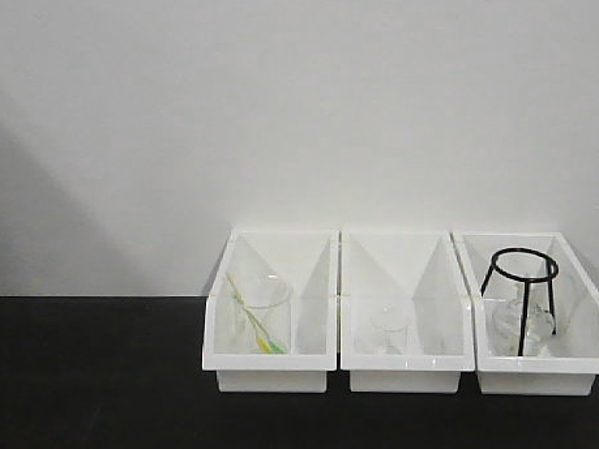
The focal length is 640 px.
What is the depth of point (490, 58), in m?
0.818
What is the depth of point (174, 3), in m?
0.799
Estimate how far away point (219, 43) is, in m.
0.814
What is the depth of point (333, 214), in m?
0.914
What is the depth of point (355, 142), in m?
0.869
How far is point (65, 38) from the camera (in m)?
0.817
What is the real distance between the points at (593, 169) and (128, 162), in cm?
64.0
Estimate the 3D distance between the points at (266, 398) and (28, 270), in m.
0.443
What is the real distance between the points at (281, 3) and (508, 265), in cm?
47.4
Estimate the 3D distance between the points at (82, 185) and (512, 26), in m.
0.618
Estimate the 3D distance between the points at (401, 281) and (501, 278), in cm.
14.4
